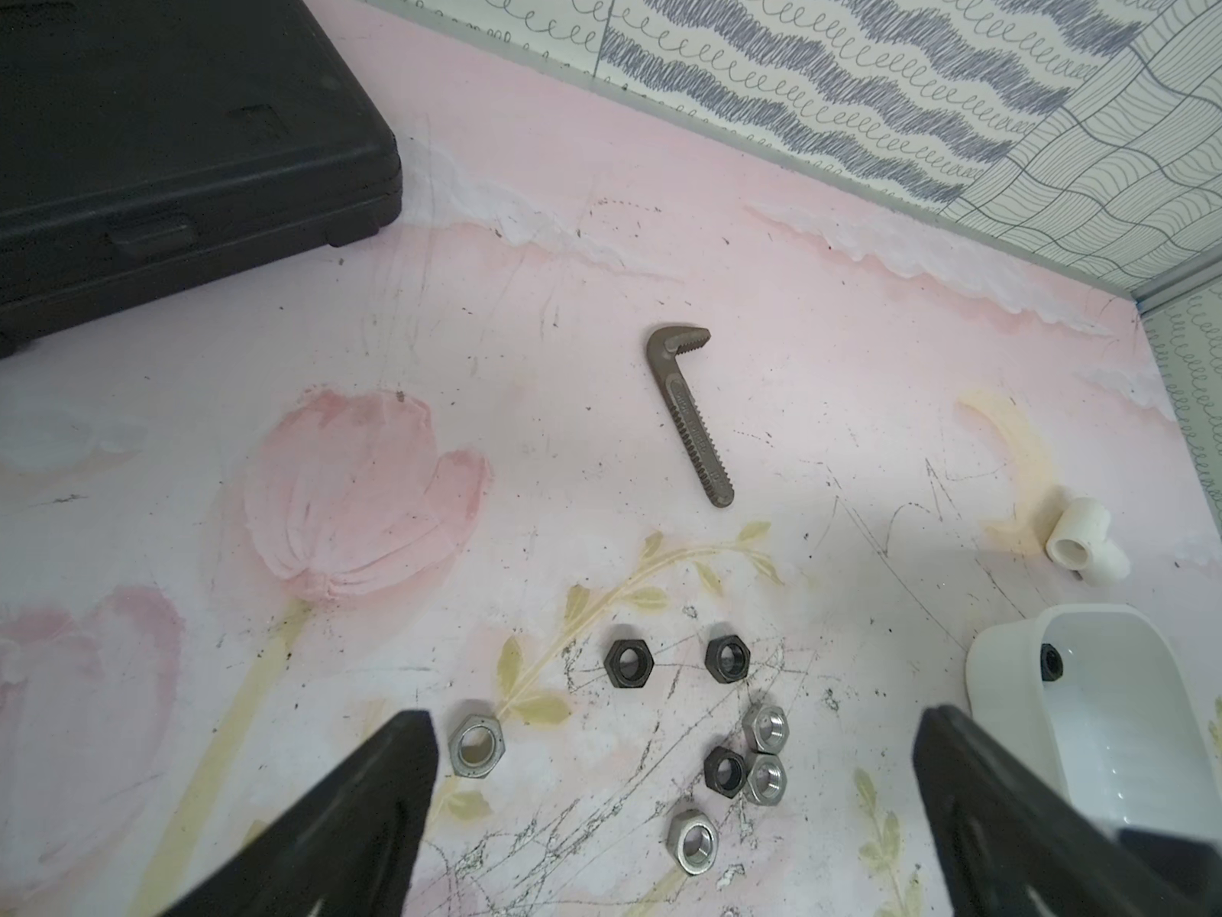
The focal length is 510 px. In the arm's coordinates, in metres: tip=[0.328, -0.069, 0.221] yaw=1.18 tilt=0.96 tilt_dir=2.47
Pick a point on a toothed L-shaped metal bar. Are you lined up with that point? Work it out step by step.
Toothed L-shaped metal bar: pixel (687, 414)
Going straight down, the gripper lands at: (530, 715)
Error right in the picture ≈ 0.090 m
Error up in the picture ≈ 0.188 m
Picture right, in the arm's axes = (cos(yaw), sin(yaw)) = (cos(1.18), sin(1.18)) = (0.381, 0.925)
Picture up, in the arm's axes = (-sin(yaw), cos(yaw)) = (-0.925, 0.381)
Move = error right · picture right + error up · picture up = 0.090 · (0.381, 0.925) + 0.188 · (-0.925, 0.381) = (-0.140, 0.155) m
New position = tip + move = (0.328, -0.069) + (-0.140, 0.155) = (0.188, 0.086) m
Distance to move = √((-0.140)² + 0.155²) = 0.209 m
Lined up (within 0.02 m)? 0.209 ≥ 0.02, so no
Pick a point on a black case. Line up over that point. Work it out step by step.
Black case: pixel (153, 158)
Going straight down, the gripper lands at: (530, 715)
Error right in the picture ≈ -0.210 m
Error up in the picture ≈ 0.226 m
Picture right, in the arm's axes = (cos(yaw), sin(yaw)) = (cos(1.18), sin(1.18)) = (0.381, 0.925)
Picture up, in the arm's axes = (-sin(yaw), cos(yaw)) = (-0.925, 0.381)
Move = error right · picture right + error up · picture up = -0.210 · (0.381, 0.925) + 0.226 · (-0.925, 0.381) = (-0.289, -0.108) m
New position = tip + move = (0.328, -0.069) + (-0.289, -0.108) = (0.039, -0.177) m
Distance to move = √((-0.289)² + (-0.108)²) = 0.309 m
Lined up to begin with (within 0.02 m)? 0.309 ≥ 0.02, so no
